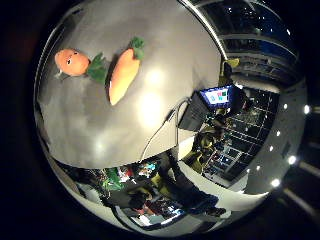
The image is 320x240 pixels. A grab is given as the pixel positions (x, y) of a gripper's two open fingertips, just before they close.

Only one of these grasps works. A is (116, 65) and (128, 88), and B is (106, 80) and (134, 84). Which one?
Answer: B

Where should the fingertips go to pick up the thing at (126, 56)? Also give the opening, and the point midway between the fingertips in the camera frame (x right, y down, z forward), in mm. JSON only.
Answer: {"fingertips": [[108, 71], [135, 81]], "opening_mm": 83, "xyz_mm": [-134, -65, 184]}

